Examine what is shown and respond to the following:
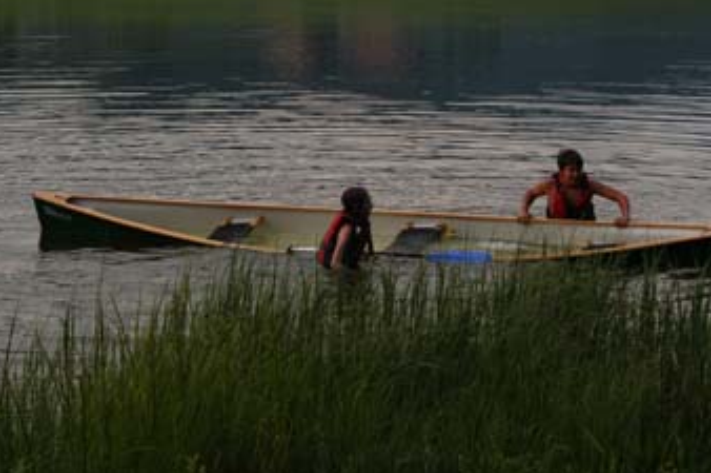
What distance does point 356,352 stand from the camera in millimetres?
9122

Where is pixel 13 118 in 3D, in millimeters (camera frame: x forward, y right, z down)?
(31188, -6908, -2383)

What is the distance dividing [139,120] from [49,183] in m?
7.44

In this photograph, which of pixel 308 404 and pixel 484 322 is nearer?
pixel 308 404

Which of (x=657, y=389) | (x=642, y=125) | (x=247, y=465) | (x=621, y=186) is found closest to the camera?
(x=247, y=465)

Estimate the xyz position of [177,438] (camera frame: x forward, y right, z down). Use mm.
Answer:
(7496, -860, 977)

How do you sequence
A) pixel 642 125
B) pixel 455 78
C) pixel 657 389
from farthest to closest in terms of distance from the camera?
1. pixel 455 78
2. pixel 642 125
3. pixel 657 389

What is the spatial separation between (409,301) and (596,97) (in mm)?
24562

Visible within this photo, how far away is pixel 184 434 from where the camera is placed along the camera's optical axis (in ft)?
24.7

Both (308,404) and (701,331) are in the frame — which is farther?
(701,331)

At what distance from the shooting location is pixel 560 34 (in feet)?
177

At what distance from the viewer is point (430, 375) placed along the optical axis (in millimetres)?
9384

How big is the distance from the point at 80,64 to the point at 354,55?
8048mm

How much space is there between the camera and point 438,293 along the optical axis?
10199mm

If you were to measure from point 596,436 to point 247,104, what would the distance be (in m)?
25.2

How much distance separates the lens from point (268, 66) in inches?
1671

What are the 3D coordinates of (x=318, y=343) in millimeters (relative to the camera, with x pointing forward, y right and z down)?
(9251, -220, 643)

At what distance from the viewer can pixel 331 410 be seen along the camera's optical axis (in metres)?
8.05

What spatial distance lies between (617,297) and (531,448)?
8.30 ft

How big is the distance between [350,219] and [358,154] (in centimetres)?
1036

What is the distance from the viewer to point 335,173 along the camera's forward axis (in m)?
23.9

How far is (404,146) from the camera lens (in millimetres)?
26802

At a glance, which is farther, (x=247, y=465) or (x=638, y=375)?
(x=638, y=375)
